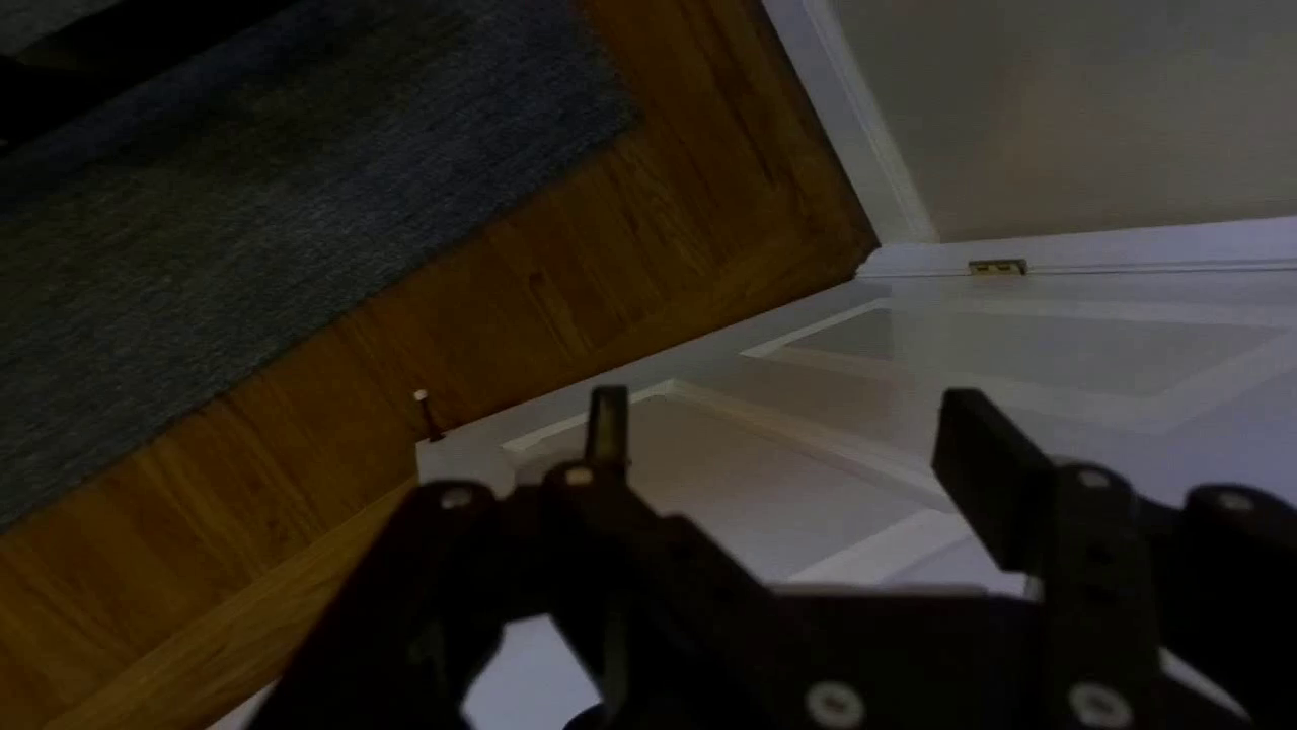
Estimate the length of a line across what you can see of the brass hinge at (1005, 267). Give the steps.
Physical size ≈ 8.9 cm
Edge pixels: (968, 267), (1027, 267)
Size in pixels = 1027 - 968 = 59 px
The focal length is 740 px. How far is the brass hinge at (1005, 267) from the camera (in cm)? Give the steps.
Depth = focal length · physical size / size in pixels = 740 · 8.9 / 59 = 111.6 cm
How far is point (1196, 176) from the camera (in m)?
0.816
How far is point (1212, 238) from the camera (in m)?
0.801
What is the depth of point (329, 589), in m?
1.129
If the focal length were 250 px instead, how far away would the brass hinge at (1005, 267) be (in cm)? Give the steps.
Depth = focal length · physical size / size in pixels = 250 · 8.9 / 59 = 37.7 cm
